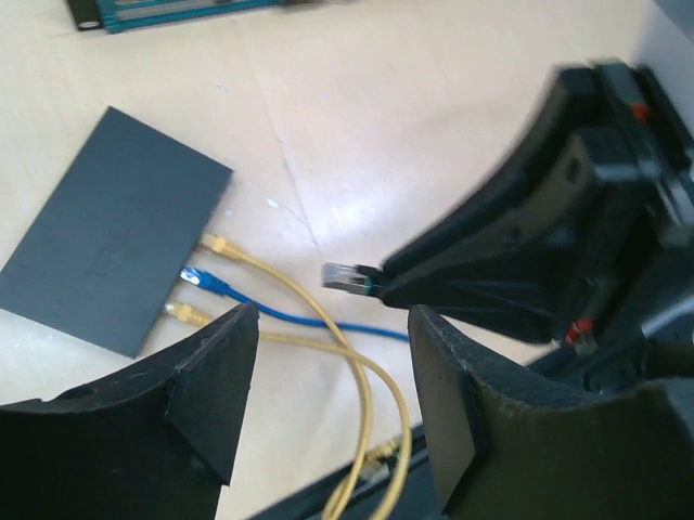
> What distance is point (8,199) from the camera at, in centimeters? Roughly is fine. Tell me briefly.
About 30 centimeters.
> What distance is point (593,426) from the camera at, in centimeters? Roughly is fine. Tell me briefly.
About 4 centimeters.
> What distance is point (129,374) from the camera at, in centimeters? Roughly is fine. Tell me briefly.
About 9 centimeters.
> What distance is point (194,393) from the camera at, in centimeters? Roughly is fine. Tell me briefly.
About 9 centimeters.
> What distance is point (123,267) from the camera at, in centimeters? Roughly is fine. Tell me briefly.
About 30 centimeters.
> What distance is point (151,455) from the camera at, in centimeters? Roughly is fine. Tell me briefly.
About 7 centimeters.
